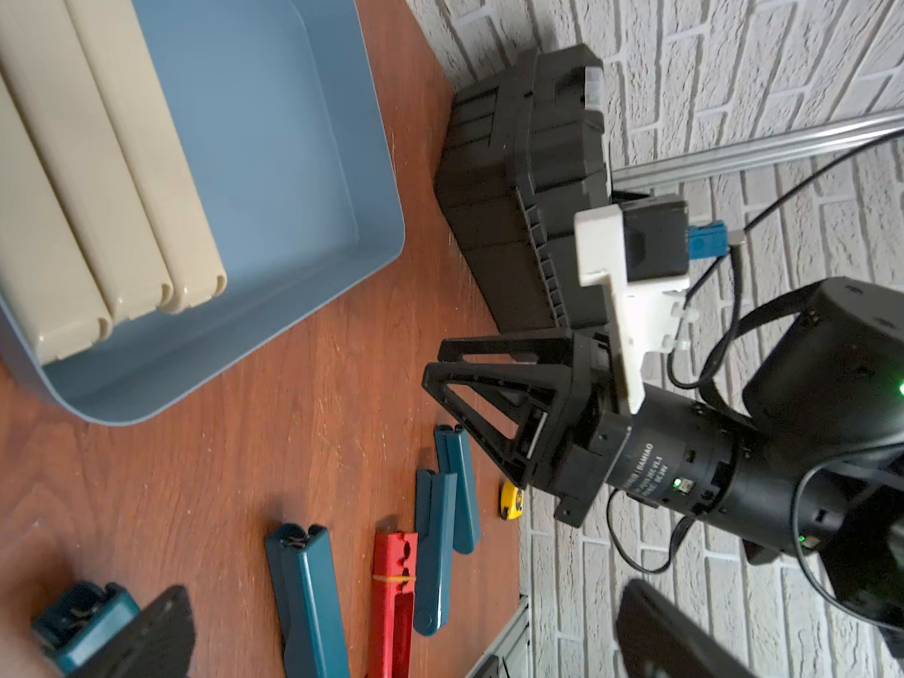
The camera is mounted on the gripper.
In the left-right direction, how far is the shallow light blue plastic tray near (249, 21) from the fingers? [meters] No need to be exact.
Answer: 0.10 m to the left
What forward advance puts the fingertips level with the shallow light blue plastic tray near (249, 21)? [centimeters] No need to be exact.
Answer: 27 cm
